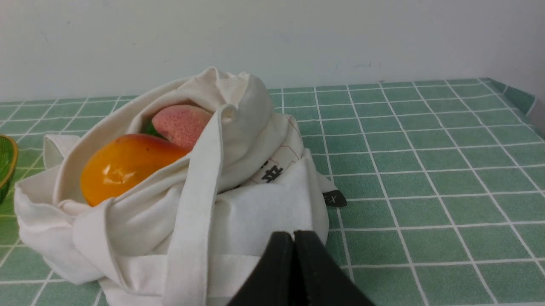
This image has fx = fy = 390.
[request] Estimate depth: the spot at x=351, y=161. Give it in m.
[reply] ~0.388 metres
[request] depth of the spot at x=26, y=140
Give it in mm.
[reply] ~460 millimetres
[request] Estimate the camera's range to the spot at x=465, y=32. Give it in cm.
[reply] ~48.2 centimetres
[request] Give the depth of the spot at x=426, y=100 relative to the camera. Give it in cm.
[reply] ~48.9 centimetres
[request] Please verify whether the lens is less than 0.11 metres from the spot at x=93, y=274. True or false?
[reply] false
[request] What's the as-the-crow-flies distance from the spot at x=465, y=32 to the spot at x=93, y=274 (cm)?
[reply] ~48.4 centimetres
